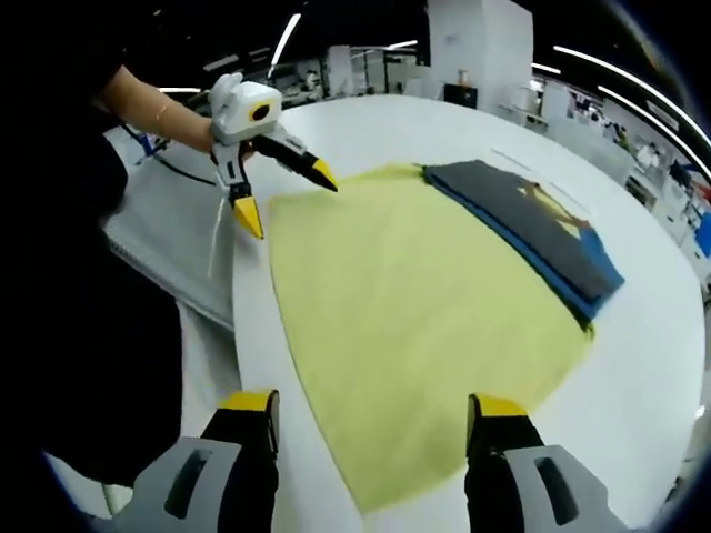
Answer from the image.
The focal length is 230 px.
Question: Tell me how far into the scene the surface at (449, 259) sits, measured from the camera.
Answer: Approx. 21.2 cm

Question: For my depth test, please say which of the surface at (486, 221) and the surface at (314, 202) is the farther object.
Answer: The surface at (314, 202)

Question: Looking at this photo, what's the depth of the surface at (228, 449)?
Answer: Approx. 5.3 cm

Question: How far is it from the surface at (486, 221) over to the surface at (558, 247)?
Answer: Approx. 9.9 cm

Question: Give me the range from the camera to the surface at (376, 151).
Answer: Approx. 41.8 cm

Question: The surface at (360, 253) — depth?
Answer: Approx. 22.5 cm

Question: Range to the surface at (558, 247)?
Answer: Approx. 21.1 cm

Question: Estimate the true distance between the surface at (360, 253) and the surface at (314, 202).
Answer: Approx. 12.6 cm

